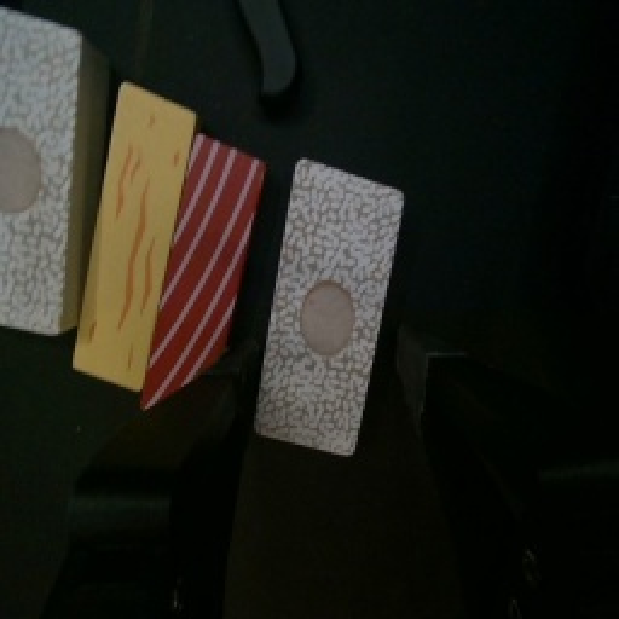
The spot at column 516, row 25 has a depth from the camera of 138 mm.
